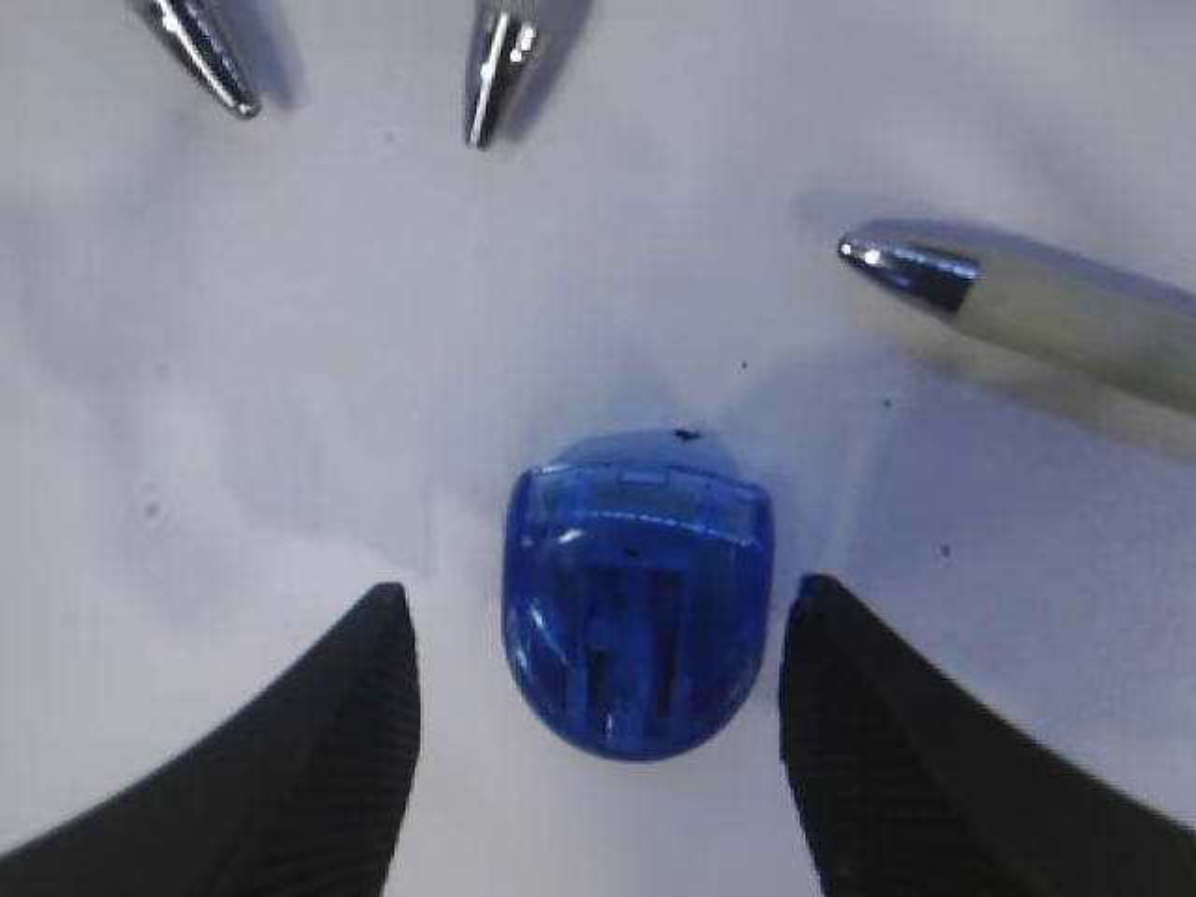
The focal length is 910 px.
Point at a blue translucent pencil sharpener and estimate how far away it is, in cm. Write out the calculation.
Position in the image: (638, 580)
Opposite edges: (627, 759), (644, 465)
Apparent size = sqrt((644 - 627)^2 + (759 - 465)^2) = 294 px
True size ≈ 4.1 cm
Distance from the camera = focal length * true size / apparent size = 910 * 4.1 / 294 = 12.7 cm
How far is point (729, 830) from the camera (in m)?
0.154
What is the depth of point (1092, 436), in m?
0.129
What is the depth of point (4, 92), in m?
0.130
